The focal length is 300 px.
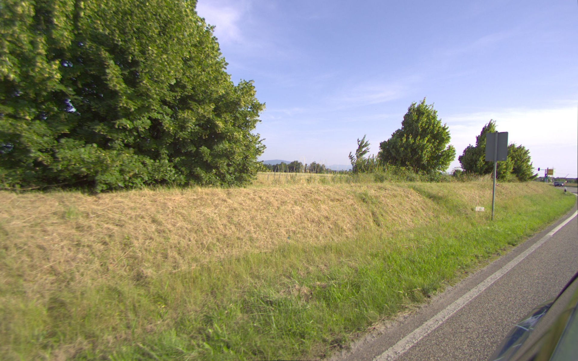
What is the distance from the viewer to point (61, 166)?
4.41 metres

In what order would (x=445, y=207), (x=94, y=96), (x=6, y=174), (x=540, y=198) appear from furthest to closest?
(x=540, y=198) → (x=445, y=207) → (x=94, y=96) → (x=6, y=174)

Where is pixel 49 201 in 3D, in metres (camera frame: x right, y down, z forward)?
(-3.02, 0.30, 3.83)

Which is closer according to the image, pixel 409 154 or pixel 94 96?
pixel 94 96

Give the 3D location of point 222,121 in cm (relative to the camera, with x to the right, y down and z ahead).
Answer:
(-114, -96, 541)

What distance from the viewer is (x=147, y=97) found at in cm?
497

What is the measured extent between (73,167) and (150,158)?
1.47 m

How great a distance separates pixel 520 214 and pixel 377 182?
5.85 metres

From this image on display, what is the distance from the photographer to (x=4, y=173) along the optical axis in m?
4.43

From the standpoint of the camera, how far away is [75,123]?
17.1 ft

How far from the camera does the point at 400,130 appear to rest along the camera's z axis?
1750 centimetres

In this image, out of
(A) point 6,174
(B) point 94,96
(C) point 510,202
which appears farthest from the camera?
(C) point 510,202

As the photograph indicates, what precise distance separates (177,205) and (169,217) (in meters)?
0.29

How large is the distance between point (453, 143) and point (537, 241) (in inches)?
429

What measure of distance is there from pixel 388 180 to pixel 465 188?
344 cm

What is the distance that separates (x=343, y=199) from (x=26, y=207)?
18.9 ft

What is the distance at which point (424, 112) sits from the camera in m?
16.9

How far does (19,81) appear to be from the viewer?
184 inches

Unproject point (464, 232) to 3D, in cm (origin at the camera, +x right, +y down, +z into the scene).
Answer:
(450, 135, 752)

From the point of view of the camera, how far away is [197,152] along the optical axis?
5.97 m

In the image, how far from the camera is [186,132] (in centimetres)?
559

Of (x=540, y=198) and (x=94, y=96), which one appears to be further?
(x=540, y=198)

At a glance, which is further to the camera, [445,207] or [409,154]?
[409,154]
